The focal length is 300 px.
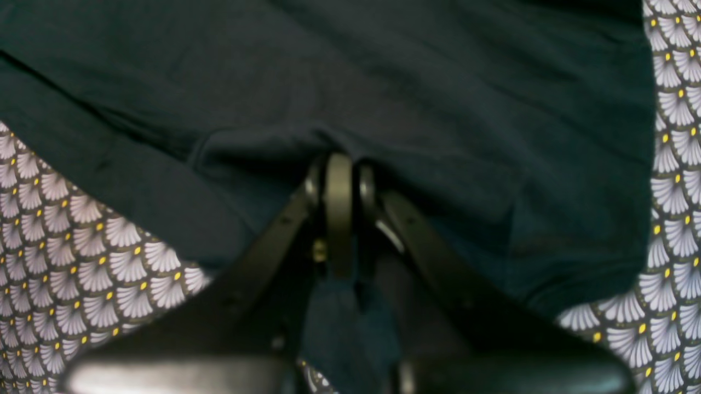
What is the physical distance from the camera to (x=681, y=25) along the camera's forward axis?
0.681 ft

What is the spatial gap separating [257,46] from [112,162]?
136 millimetres

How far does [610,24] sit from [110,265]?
40.4 centimetres

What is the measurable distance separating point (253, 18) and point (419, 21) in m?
0.13

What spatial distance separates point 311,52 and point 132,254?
205 mm

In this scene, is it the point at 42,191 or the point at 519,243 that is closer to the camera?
the point at 519,243

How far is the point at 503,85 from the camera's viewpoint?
0.21 metres

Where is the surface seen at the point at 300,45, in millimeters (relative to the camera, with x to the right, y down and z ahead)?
(-38, -115, 226)

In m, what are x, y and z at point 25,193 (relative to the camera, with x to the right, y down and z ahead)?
(-0.265, -0.003, 0.240)

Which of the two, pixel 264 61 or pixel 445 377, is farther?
pixel 264 61

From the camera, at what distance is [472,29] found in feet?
0.70

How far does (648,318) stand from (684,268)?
0.04 meters

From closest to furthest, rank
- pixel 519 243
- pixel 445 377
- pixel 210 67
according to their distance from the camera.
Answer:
1. pixel 445 377
2. pixel 519 243
3. pixel 210 67

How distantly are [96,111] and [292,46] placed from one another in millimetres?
153

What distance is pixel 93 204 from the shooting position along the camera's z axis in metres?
0.23

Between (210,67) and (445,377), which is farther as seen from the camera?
(210,67)

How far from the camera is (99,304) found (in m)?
0.23

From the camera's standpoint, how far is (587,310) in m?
0.19

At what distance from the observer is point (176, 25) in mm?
235

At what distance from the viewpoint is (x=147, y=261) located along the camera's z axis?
0.23 m

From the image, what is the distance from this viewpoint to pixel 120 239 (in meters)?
0.23

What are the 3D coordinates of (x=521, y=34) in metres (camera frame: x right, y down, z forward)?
(0.118, -0.113, 0.207)

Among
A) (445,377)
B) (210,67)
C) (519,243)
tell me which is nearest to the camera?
(445,377)
